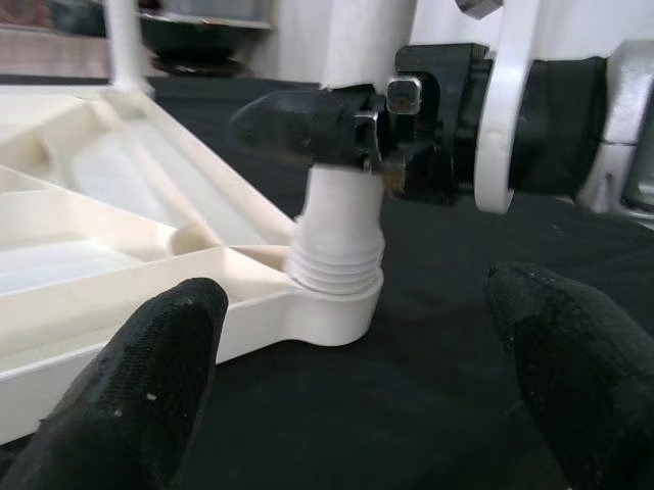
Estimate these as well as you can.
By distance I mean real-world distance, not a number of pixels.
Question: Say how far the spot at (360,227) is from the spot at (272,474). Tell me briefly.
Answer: Somewhere around 4.5 in.

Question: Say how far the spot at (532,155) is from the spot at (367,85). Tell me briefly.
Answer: Somewhere around 2.7 in.

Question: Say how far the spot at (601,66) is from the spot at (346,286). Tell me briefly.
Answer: Somewhere around 5.5 in.

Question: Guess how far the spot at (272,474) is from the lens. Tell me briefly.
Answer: About 6.7 in from the camera.

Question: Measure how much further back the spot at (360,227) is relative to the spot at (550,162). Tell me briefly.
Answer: Something like 2.9 in.

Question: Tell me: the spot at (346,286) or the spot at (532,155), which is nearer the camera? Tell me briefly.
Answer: the spot at (532,155)

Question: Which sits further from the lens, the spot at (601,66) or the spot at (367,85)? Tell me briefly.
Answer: I'd go with the spot at (367,85).

